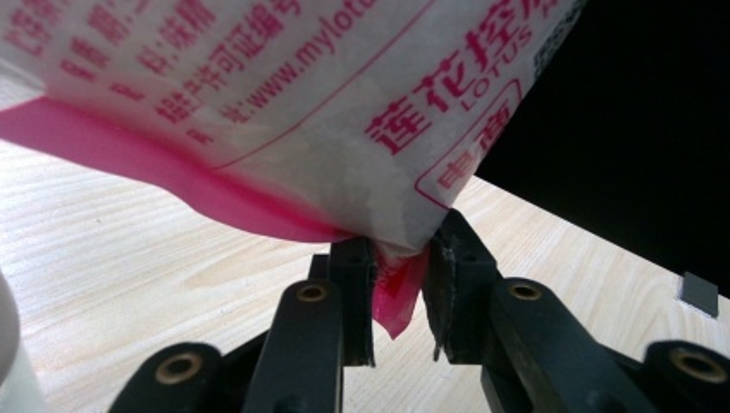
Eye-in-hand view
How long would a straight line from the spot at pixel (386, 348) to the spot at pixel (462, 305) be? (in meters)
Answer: 0.107 m.
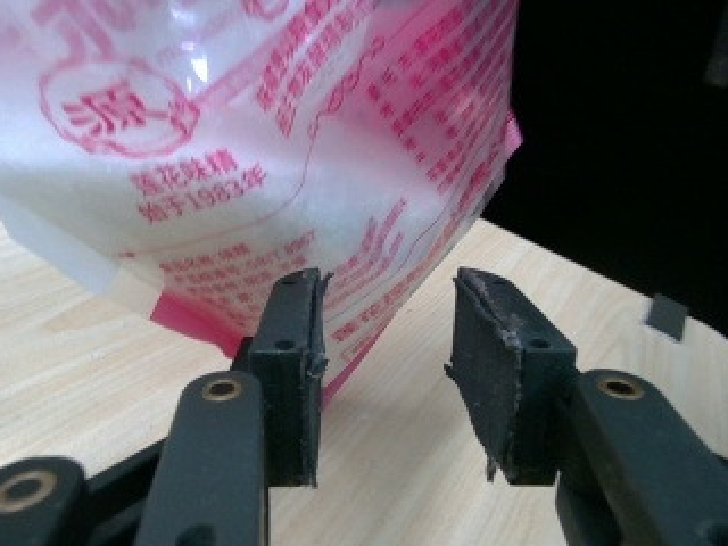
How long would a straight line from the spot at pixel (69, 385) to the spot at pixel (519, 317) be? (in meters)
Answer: 0.154 m.
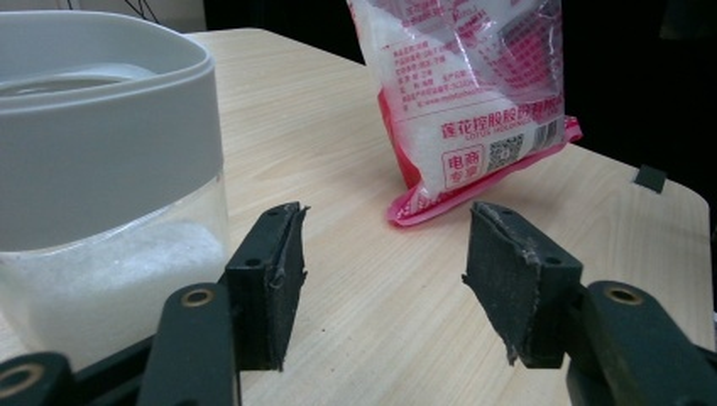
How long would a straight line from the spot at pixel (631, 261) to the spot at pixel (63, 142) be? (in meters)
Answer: 0.280 m.
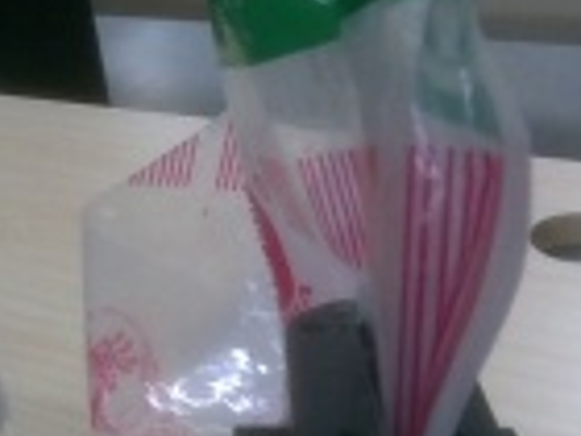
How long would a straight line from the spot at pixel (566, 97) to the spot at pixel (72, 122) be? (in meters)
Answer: 2.047 m.
